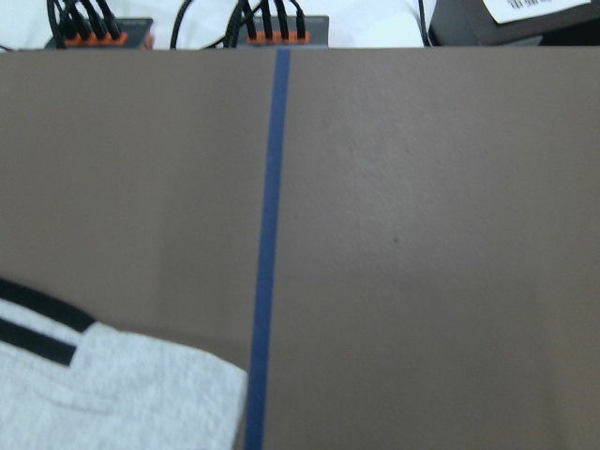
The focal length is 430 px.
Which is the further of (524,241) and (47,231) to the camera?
(47,231)

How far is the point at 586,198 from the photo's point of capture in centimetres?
25.8

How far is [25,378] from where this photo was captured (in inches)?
9.60

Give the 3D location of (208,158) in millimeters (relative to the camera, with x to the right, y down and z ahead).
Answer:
(-60, -42, 282)

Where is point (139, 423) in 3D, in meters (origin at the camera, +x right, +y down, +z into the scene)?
(-0.087, 0.107, 0.232)

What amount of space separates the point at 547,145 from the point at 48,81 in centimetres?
34.2

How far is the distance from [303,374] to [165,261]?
4.15 inches

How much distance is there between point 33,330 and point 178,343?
0.09 m

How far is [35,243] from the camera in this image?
0.888ft

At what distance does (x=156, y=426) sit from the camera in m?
0.23

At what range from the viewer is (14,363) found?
0.811ft

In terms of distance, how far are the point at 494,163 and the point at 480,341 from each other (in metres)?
0.11

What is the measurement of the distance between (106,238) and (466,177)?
0.740 feet

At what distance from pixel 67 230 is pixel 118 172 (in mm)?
48

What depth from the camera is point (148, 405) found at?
0.23m

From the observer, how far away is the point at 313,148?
0.28 metres

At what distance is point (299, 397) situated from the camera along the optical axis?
23.2cm

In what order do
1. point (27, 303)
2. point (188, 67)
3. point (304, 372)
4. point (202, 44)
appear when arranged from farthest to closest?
point (202, 44), point (188, 67), point (27, 303), point (304, 372)

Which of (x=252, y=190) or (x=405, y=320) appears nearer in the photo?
(x=405, y=320)

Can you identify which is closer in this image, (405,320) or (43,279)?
(405,320)

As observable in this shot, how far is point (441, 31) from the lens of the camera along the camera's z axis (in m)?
0.39

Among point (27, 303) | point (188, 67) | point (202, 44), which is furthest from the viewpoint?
point (202, 44)

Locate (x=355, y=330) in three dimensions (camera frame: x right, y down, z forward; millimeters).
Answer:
(30, 60, 242)
